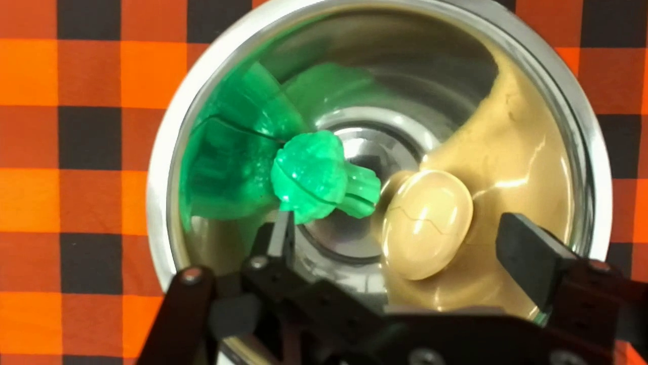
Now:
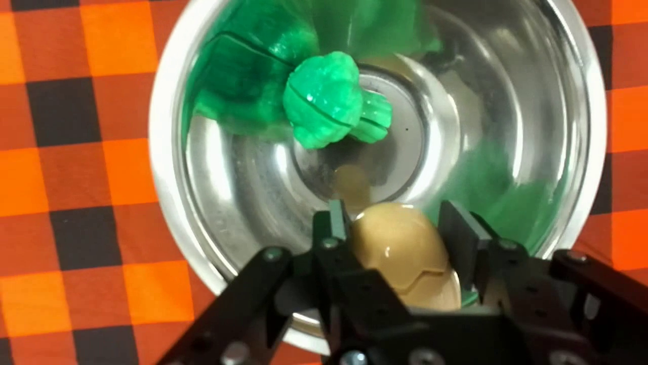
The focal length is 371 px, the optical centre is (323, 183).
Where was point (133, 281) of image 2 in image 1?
[131, 312]
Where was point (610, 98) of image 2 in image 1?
[634, 187]
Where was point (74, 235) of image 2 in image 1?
[80, 259]
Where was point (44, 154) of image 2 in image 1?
[64, 176]
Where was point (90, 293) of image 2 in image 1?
[86, 319]
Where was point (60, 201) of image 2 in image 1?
[72, 224]
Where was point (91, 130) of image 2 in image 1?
[113, 158]
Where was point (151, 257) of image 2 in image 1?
[152, 290]
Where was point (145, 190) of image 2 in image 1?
hidden
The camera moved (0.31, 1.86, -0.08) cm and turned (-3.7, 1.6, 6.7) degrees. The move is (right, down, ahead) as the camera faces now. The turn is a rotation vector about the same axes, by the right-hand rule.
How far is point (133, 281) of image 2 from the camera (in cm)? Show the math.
Match in image 1: (131, 312)
Lens distortion: small
Without the rotation = (131, 312) rotated by (3.7, -1.6, -6.7) degrees = (137, 309)
Parallax in y = 309 − 281 = 28 px
Pixels from centre = 309 − 183 = 126 px
Depth = (focal length × move down − pixels from centre × move ahead) ÷ parallax = (371 × 1.86 − 126 × (-0.08)) ÷ 28 = (690.06 − (-10.08)) ÷ 28 = 700.14 ÷ 28 = 25.0 cm
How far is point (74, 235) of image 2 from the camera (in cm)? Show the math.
Match in image 1: (80, 259)
Lens distortion: small
Without the rotation = (80, 259) rotated by (3.7, -1.6, -6.7) degrees = (78, 264)
Parallax in y = 264 − 235 = 29 px
Pixels from centre = 264 − 183 = 81 px
Depth = (focal length × move down − pixels from centre × move ahead) ÷ parallax = (371 × 1.86 − 81 × (-0.08)) ÷ 29 = (690.06 − (-6.48)) ÷ 29 = 696.54 ÷ 29 = 24.0 cm
